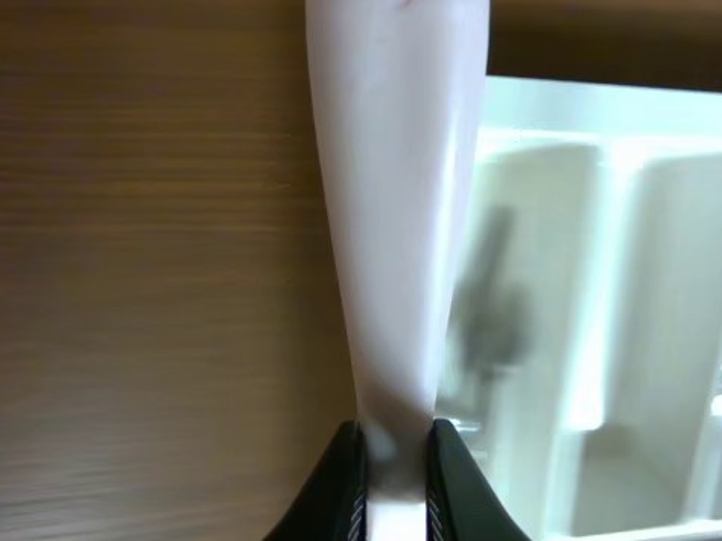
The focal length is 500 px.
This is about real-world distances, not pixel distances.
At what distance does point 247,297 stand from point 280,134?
0.256 feet

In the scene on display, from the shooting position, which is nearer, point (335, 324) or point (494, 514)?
point (494, 514)

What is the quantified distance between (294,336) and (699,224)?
202 mm

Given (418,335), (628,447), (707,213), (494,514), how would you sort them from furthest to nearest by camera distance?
(628,447) > (707,213) > (418,335) > (494,514)

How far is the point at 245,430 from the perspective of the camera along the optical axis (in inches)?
10.21

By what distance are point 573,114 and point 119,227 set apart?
20.0cm

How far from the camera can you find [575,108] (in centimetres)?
18.7

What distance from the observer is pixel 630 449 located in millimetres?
267

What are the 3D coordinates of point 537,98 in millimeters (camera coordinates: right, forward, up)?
(68, 184, 66)

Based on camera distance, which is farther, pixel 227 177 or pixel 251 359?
pixel 251 359

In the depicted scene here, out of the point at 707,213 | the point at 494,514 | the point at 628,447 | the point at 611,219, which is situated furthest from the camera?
the point at 628,447

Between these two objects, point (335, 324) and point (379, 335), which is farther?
point (335, 324)

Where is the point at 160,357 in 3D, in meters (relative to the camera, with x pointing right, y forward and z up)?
(-0.096, 0.245, -0.042)

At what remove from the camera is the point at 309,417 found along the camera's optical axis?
0.261 m

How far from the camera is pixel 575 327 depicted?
0.259 metres

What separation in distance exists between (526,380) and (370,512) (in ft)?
0.550

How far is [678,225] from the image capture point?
0.743ft

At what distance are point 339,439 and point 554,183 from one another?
183 millimetres

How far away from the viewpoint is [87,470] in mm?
255

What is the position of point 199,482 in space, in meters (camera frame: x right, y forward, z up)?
(-0.084, 0.264, -0.111)

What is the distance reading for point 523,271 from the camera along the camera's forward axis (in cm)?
24.0

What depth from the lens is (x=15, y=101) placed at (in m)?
0.212

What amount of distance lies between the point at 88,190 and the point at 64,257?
1.28 inches
